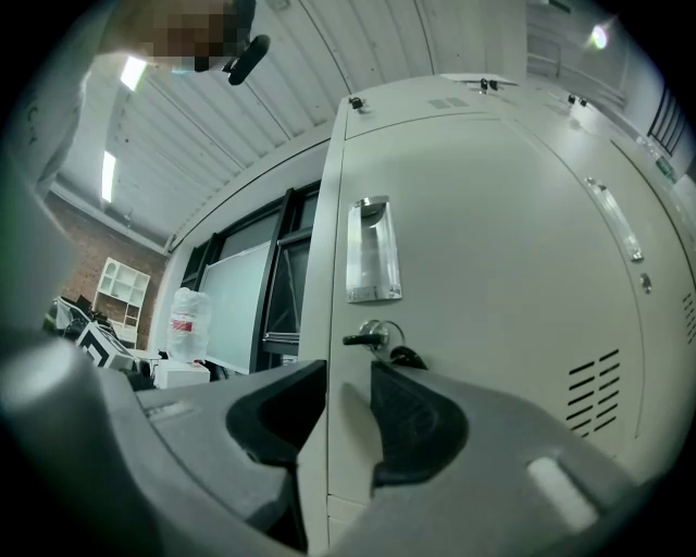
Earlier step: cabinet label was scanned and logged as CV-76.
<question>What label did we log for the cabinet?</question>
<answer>The cabinet label was logged as CV-76.</answer>
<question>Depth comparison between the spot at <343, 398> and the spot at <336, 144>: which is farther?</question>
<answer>As for the spot at <343, 398> and the spot at <336, 144>, the farther away is the spot at <336, 144>.</answer>
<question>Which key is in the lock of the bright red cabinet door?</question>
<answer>The cabinet is off-white, not red.</answer>
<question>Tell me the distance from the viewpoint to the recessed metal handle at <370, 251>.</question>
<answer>The camera is separated from the recessed metal handle at <370, 251> by 138 millimetres.</answer>
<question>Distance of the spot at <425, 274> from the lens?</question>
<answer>The z-distance from the camera to the spot at <425, 274> is 110 millimetres.</answer>
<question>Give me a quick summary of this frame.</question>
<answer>A gripper with dark fingertips is in front of a pale cabinet with a key in its lock, in a room with windows and a brick wall.</answer>
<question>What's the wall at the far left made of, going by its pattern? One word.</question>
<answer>Brick</answer>
